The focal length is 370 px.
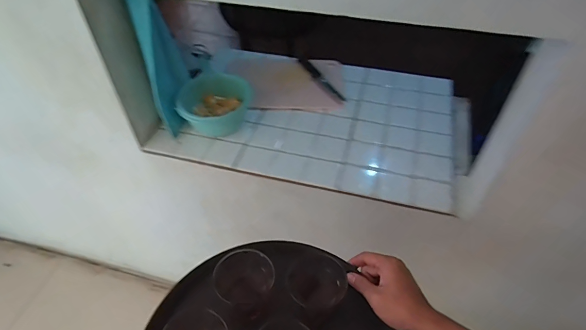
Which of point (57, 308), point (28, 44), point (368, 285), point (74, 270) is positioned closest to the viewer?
point (368, 285)

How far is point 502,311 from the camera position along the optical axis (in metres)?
0.98

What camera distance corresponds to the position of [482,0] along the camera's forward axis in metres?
0.51

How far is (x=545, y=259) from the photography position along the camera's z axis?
84.6 centimetres

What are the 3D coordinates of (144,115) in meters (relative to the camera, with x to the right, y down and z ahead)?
(-0.377, -0.125, 0.932)

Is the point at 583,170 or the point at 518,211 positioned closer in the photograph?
the point at 583,170

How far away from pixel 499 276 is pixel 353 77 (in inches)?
25.85

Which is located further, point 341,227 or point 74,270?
point 74,270

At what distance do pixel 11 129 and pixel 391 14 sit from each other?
1042 millimetres

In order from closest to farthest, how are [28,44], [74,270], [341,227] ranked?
1. [28,44]
2. [341,227]
3. [74,270]

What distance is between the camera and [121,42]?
0.81m

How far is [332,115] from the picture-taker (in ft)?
3.23

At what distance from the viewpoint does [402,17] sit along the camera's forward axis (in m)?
0.72

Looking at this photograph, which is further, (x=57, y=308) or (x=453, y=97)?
(x=57, y=308)

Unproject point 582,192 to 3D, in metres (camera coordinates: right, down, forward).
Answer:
(0.543, 0.052, 0.686)

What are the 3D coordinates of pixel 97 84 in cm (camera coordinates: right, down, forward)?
(-41.6, -17.0, 77.7)

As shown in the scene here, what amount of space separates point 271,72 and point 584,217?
0.84 metres

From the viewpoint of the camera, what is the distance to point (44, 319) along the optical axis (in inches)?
57.47

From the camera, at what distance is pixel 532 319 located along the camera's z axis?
946mm

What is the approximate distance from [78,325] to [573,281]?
167.8cm

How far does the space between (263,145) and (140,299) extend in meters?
1.10

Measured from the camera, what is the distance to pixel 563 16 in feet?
1.33

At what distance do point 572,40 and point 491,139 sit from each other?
1.062 feet
